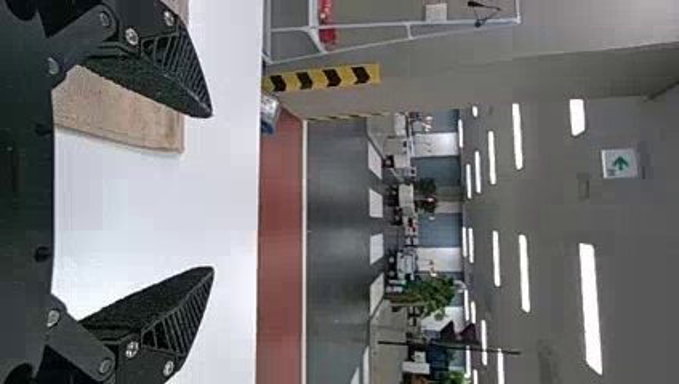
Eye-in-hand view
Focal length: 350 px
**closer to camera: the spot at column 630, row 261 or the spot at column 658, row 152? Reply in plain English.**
The spot at column 658, row 152 is closer.

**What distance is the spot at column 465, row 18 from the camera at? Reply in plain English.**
Estimated at 2.05 m.

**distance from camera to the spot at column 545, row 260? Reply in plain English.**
Approximately 4.88 m.

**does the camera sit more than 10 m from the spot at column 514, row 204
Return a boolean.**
False

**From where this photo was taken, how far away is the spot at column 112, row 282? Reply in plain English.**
The camera is 0.30 m from the spot at column 112, row 282.

